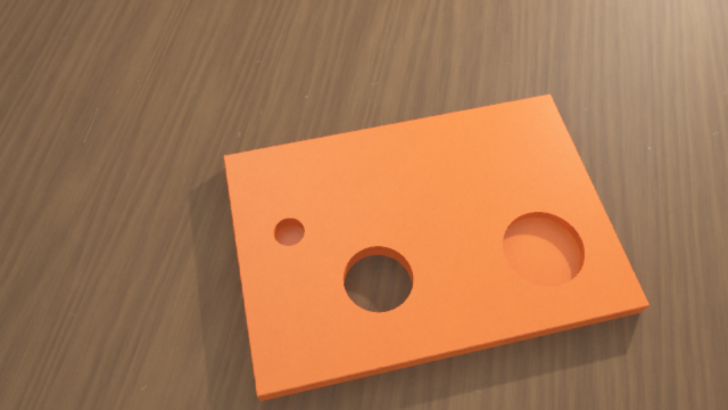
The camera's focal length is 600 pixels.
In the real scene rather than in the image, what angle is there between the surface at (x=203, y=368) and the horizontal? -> 0 degrees
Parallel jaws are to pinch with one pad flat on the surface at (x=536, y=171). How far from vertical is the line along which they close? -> 0 degrees
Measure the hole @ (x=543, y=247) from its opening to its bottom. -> 0.006 m
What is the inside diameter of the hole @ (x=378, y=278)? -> 0.037 m
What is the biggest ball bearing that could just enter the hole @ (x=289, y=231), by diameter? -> 0.017 m
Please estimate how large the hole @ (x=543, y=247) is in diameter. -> 0.043 m
